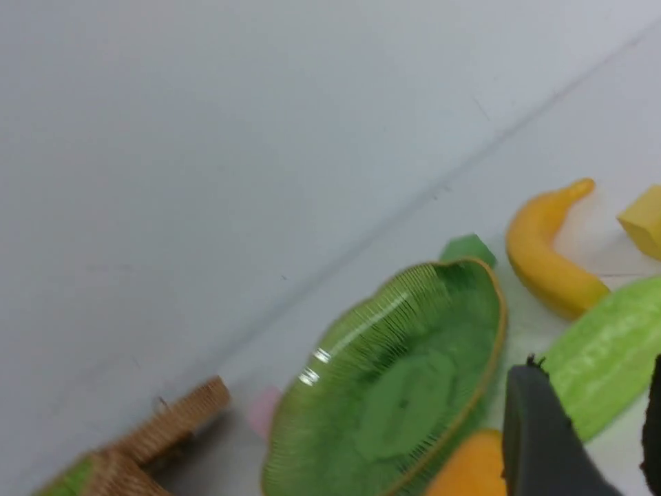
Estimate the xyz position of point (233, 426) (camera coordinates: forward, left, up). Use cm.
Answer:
(71.0, 11.0, -20.2)

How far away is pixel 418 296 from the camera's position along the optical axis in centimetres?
55.9

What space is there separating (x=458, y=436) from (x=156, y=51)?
531 millimetres

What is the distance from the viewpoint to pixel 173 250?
81.6 cm

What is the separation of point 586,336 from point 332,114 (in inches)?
18.50

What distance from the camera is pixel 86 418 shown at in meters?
0.93

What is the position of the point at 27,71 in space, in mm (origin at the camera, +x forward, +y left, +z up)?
(707, 333, 194)

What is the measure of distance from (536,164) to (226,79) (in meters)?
0.35

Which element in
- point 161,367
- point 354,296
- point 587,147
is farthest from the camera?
point 161,367

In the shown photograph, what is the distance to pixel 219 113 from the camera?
2.405ft

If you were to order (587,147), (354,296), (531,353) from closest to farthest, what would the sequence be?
(531,353)
(587,147)
(354,296)

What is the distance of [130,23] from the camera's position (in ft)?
2.24

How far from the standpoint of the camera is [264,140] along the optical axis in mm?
750

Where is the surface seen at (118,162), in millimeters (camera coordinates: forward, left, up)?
(760, 252, 101)

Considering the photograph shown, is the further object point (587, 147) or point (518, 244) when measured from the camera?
point (587, 147)

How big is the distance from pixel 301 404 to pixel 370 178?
320 millimetres

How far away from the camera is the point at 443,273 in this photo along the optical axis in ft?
1.76

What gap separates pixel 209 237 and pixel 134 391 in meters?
0.28

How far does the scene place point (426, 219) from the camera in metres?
0.73

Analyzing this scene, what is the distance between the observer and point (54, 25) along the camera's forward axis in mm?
684

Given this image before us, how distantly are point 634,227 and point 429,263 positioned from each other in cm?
18.4

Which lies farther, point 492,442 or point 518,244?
point 518,244

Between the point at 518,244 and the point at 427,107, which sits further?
the point at 427,107
